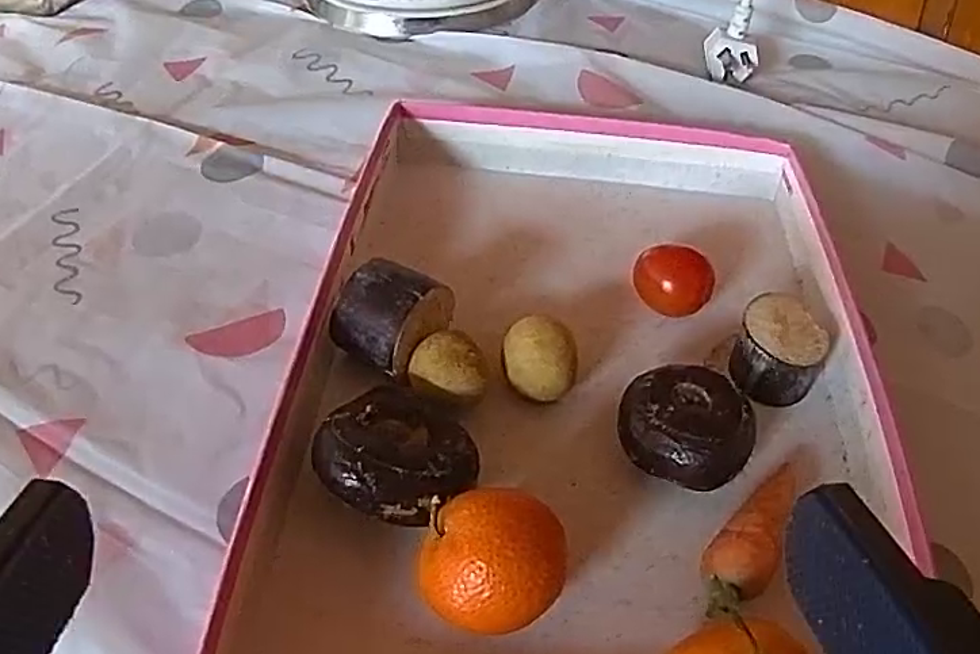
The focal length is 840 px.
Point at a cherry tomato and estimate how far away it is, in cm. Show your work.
Location: (673, 279)
Edge pixels: (632, 279), (715, 279)
Apparent size = 715 − 632 = 83 px
Physical size ≈ 3.2 cm
Distance from the camera = focal length × physical size / apparent size = 840 × 3.2 / 83 = 32.4 cm
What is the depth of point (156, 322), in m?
0.306
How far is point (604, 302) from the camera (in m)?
0.317
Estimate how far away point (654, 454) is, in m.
0.240
